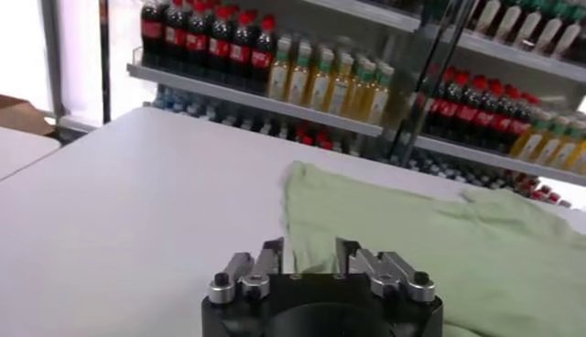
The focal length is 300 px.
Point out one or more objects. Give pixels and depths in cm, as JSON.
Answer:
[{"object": "shirt", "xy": [439, 247], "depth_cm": 37.9}]

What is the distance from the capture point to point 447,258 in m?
0.361

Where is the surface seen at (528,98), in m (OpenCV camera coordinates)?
(0.867, -0.275, 1.100)

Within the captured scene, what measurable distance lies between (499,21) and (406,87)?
0.383 meters

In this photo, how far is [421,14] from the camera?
0.956 m

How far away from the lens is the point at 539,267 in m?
0.393

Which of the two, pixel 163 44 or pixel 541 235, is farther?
pixel 163 44

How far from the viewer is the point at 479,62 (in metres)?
1.301

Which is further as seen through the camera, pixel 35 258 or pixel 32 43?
pixel 32 43

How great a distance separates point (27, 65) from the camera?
5.250 feet

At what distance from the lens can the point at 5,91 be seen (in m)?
1.670

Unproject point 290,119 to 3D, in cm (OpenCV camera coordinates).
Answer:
(-1.0, -22.0, 123.8)

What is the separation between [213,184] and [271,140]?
18.9 cm

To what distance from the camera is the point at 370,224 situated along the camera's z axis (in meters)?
0.383

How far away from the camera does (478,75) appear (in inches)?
49.77

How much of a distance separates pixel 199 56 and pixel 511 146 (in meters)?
1.194

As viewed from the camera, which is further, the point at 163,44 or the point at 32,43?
the point at 32,43

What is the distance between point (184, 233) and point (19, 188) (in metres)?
0.159
